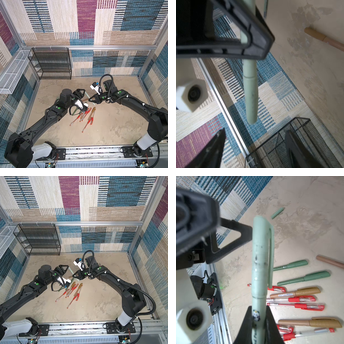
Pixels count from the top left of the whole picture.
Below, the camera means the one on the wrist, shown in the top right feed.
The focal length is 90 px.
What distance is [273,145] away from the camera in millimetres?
493

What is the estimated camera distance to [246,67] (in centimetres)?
7.2

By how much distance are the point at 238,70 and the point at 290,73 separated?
302 millimetres

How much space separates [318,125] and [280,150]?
9.05 inches

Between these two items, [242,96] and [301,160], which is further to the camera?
[242,96]

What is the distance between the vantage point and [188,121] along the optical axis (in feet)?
1.607

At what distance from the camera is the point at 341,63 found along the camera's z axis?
24.0 cm

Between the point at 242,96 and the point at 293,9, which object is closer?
the point at 293,9

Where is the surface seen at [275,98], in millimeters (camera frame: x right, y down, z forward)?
(87, 75, 543)

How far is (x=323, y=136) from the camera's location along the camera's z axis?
0.495m

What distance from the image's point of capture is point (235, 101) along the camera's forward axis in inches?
21.12

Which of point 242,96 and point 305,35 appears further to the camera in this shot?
point 242,96

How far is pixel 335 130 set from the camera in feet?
1.363

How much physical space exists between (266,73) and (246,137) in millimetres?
350

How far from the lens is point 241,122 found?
51.2 cm

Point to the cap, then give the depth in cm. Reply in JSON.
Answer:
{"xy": [250, 99], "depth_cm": 8.7}

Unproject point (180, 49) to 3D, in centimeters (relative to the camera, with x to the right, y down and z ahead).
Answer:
(-5.2, -2.1, 5.8)

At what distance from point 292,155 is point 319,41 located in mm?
270
